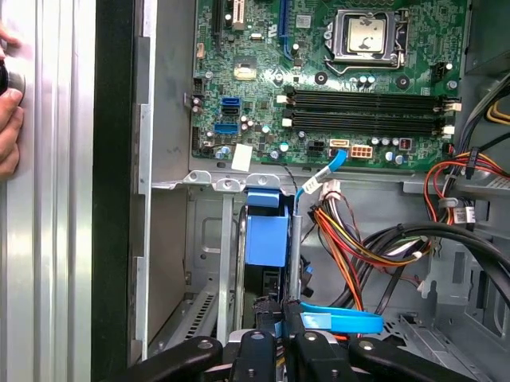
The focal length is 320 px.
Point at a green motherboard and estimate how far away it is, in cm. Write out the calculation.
Location: (335, 59)
Edges: (194, 75), (458, 86)
Size in pixels = sqrt((458 - 194)**2 + (86 - 75)**2) = 264 px
Physical size ~ 24.7 cm
Depth = focal length * physical size / size in pixels = 320 * 24.7 / 264 = 29.9 cm
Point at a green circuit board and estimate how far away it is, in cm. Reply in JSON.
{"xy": [436, 20], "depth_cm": 28.7}
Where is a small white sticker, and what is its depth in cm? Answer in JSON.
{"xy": [241, 161], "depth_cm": 25.0}
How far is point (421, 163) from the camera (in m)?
0.297
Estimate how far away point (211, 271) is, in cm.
33.0
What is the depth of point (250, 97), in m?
0.302
